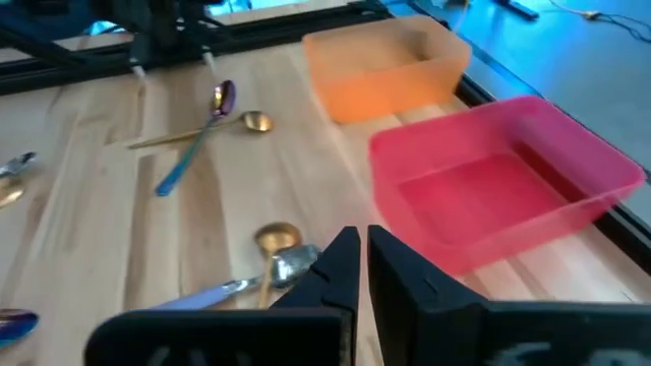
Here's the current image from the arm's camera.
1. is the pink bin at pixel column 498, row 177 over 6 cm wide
Yes.
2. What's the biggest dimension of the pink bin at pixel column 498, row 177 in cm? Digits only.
19.4
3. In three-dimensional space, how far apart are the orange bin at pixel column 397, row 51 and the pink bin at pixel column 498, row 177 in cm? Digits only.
25.1
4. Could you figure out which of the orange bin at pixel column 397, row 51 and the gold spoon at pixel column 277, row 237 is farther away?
orange bin
